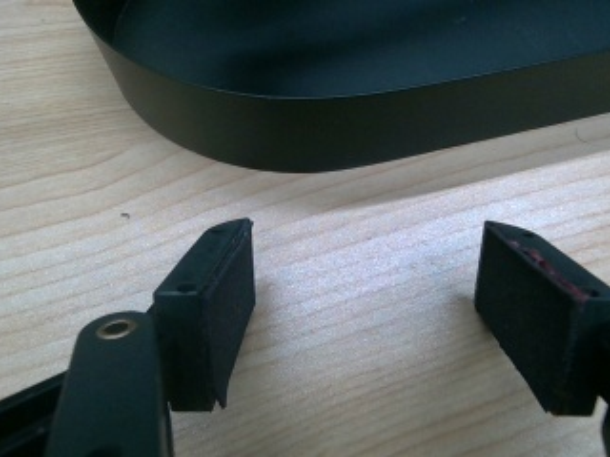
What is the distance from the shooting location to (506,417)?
90 millimetres

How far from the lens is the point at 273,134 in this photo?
0.367ft

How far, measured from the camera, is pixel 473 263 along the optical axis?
10.9cm

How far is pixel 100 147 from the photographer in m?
0.14

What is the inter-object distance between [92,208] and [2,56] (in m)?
0.09

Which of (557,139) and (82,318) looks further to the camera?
(557,139)

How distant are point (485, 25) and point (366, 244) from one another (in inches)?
4.25

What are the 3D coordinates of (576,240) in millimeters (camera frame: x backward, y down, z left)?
(-111, 3, -76)

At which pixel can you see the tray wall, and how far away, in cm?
(380, 119), 10.9 cm

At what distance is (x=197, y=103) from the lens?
0.360 feet

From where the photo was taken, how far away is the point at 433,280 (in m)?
0.11

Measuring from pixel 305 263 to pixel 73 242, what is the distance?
0.07 metres

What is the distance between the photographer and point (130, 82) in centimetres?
12.2

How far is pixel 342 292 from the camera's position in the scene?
0.11 m

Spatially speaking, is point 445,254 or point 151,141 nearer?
point 445,254

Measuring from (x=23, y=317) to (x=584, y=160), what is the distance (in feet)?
0.55

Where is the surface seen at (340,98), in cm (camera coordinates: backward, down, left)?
(-10.0, -3.2, -0.9)

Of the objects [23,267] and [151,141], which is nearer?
[23,267]
